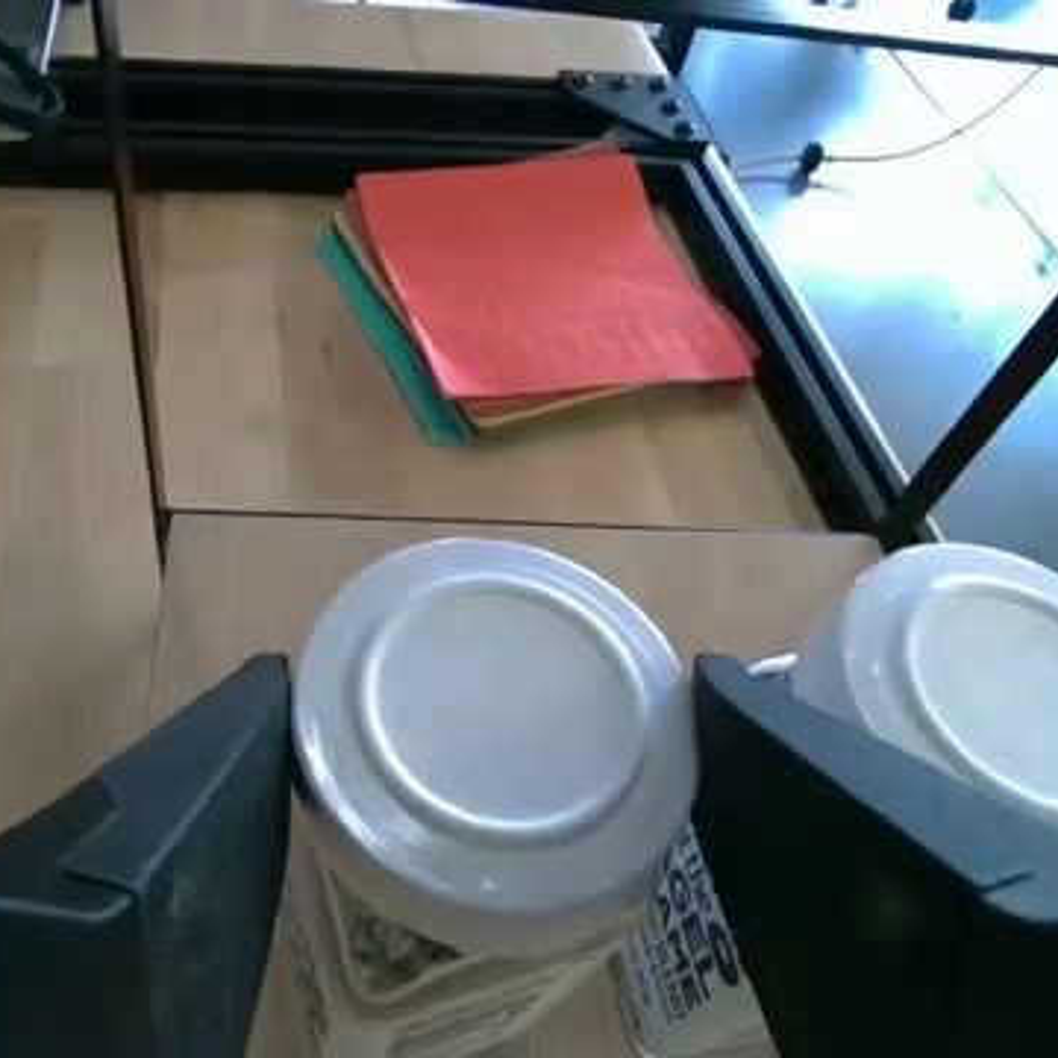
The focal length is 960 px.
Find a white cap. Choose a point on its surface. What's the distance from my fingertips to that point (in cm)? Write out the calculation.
Where the fingertips would meet: pixel (495, 697), depth ≈ 10.9 cm
White cap: pixel (492, 703), depth ≈ 10.0 cm
Forward = object depth − fingertip depth = 10.0 − 10.9 = -0.9 cm
Right of the fingertips ≈ -0.1 cm
Down from the fingertips ≈ -0.1 cm
Straight-line distance = √(forward² + right² + down²) = √((-0.9)² + (-0.1)² + (-0.1)²) = 0.9 cm
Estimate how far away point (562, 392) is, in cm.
33.5
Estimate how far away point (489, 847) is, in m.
0.09
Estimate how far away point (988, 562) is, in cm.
12.2
